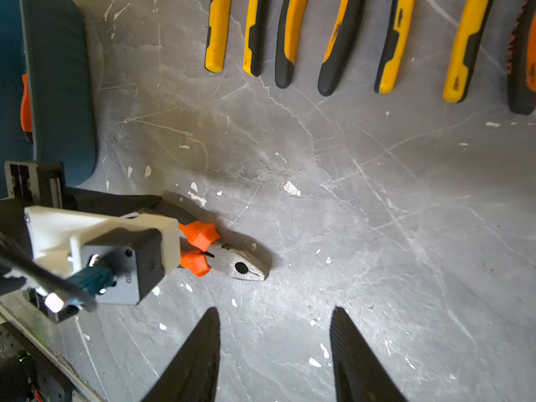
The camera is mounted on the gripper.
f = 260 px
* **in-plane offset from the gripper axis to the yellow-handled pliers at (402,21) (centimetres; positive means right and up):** 7.8, 9.6
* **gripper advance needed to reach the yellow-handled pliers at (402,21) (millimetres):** 114
